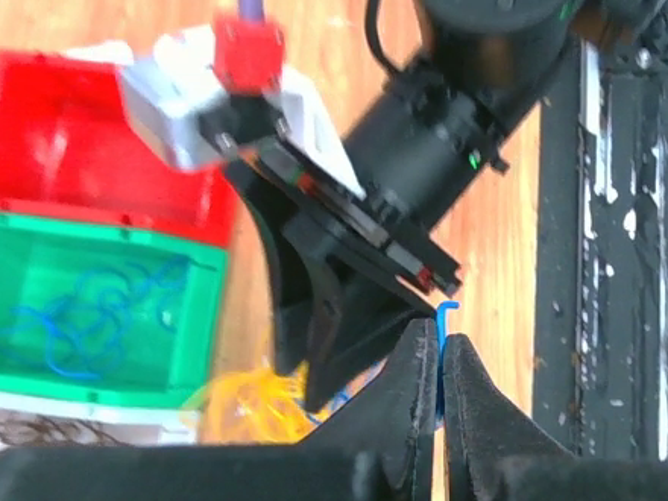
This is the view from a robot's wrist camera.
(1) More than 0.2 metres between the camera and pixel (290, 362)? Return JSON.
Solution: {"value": true}
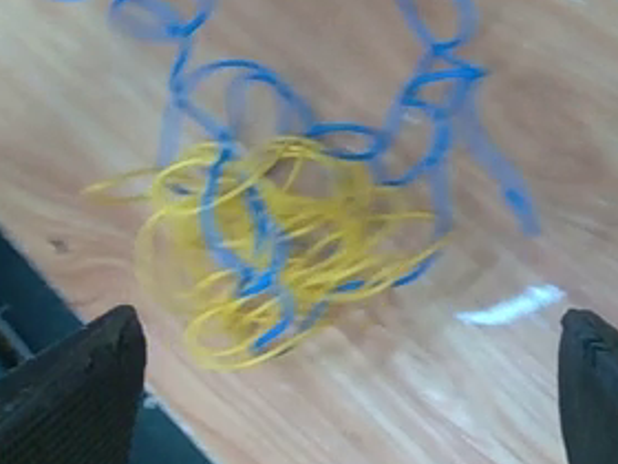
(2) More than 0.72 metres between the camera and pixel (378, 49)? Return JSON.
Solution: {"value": false}
